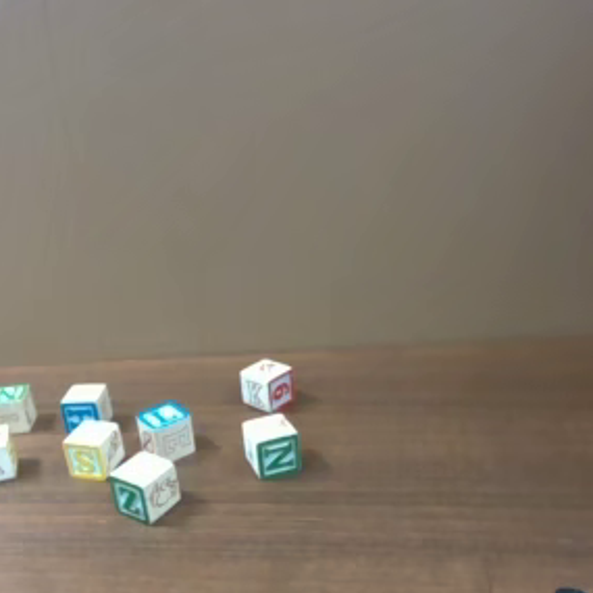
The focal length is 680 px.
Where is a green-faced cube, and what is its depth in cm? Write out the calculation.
Position in the image: (165, 419)
Edges: (139, 437), (192, 426)
Apparent span = √((192 - 139)² + (437 - 426)²) = 54 px
Real span ≈ 3.8 cm
Depth = focal length · real span / apparent span = 680 · 3.8 / 54 = 47.9 cm
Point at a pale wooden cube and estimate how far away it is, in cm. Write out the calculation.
Position in the image: (94, 448)
Edges: (65, 450), (123, 450)
Apparent span = 123 - 65 = 58 px
Real span ≈ 4.1 cm
Depth = focal length · real span / apparent span = 680 · 4.1 / 58 = 48.1 cm
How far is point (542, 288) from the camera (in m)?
0.585
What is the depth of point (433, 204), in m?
0.568
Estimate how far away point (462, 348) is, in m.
0.600
